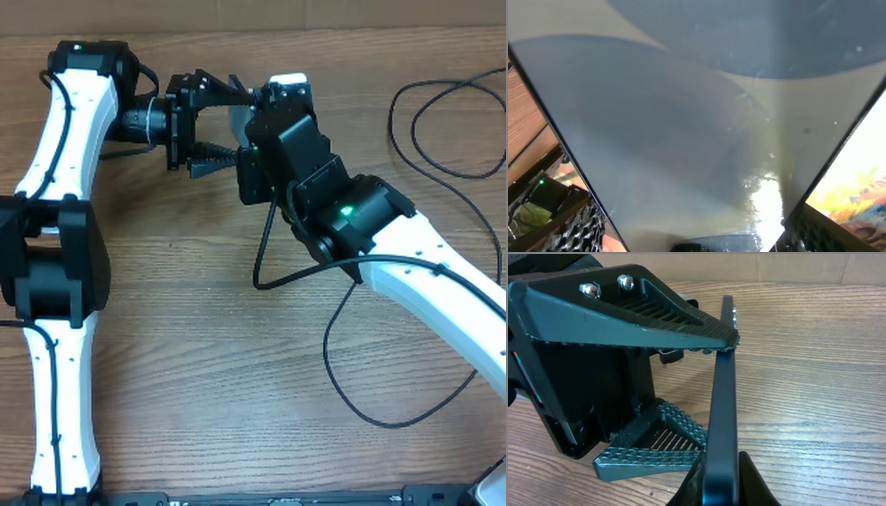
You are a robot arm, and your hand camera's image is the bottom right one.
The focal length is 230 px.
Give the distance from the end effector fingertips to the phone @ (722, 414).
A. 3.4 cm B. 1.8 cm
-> A. 3.4 cm
